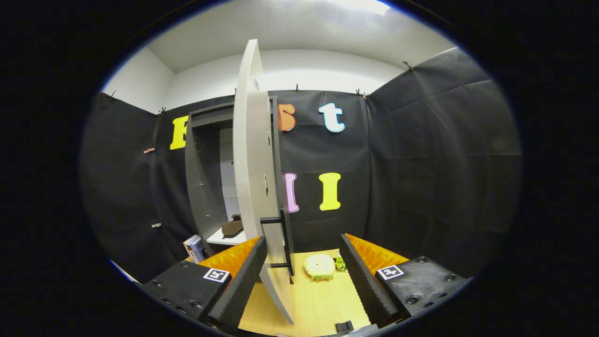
Tell me the distance between the camera and point (322,139). Answer in mm. Tell me briefly. -> The distance from the camera to point (322,139) is 961 mm.
Which object lies further away from the lens, point (354,265) or point (224,87)? Answer in a sentence. -> Of the pair point (354,265) and point (224,87), the one farther out is point (224,87).
Would you say point (203,158) or point (355,235) is farther from the camera? Answer in a sentence. -> Comparing point (203,158) with point (355,235), the object at greater depth is point (355,235).
Give the depth of point (299,182) relative to the camera. Answer in mm. Answer in a sentence. -> From the look of it, point (299,182) is 957 mm from the camera.
what depth is point (292,97) at
Answer in mm. Tell me briefly. -> Point (292,97) sits 938 mm from the camera.
Tell me how far it is between point (322,139) and point (299,182). Answer in mm. Tell me briefly. -> The distance from point (322,139) to point (299,182) is 351 mm.
